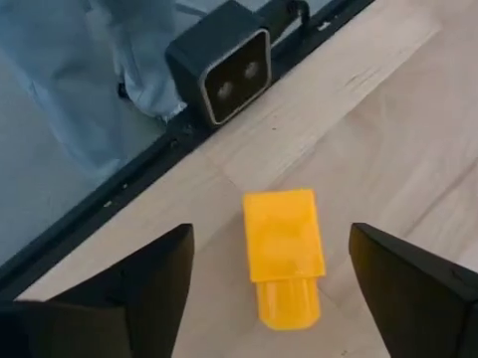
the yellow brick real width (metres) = 0.03
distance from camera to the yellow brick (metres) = 0.13
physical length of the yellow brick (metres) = 0.06
